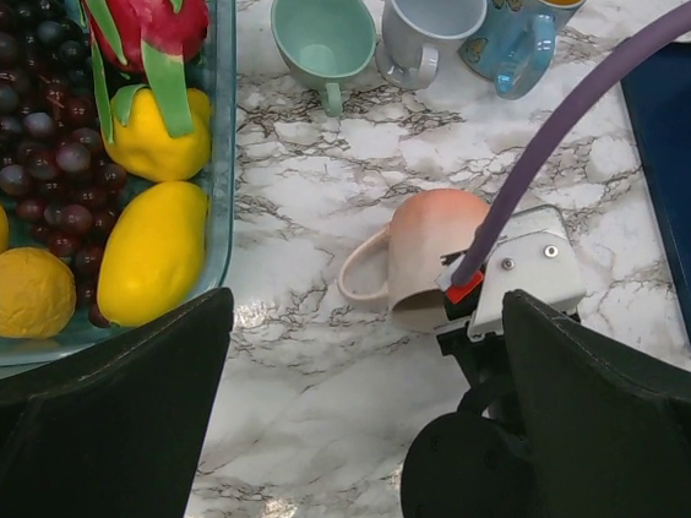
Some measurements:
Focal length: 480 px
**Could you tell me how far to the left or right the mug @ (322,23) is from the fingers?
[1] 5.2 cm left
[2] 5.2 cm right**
1

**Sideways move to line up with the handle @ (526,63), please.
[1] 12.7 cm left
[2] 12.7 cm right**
2

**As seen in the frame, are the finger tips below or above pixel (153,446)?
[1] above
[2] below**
1

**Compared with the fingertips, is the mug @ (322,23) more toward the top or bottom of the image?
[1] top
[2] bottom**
1

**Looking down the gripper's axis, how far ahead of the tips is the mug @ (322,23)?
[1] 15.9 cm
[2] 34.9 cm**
2

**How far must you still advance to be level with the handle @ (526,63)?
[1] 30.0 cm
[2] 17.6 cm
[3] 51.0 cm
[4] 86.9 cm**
1

